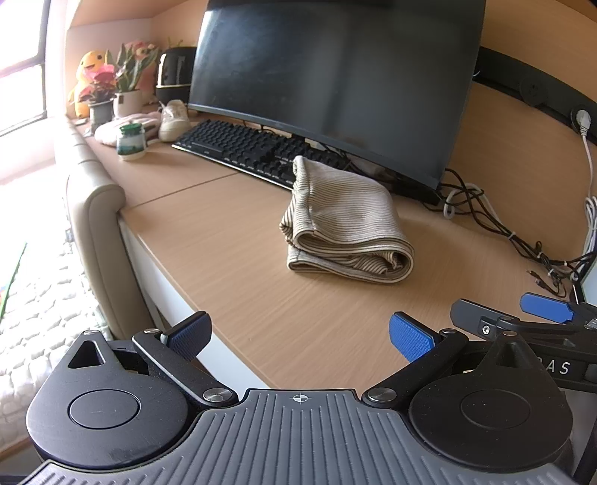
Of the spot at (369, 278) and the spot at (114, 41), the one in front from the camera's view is the spot at (369, 278).
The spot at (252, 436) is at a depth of 4 centimeters.
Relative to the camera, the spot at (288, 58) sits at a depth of 47 centimeters.
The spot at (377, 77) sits 39 centimeters from the camera.
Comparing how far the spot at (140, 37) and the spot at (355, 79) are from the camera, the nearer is the spot at (355, 79).
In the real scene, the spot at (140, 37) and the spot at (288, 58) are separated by 132 centimeters, point to point.
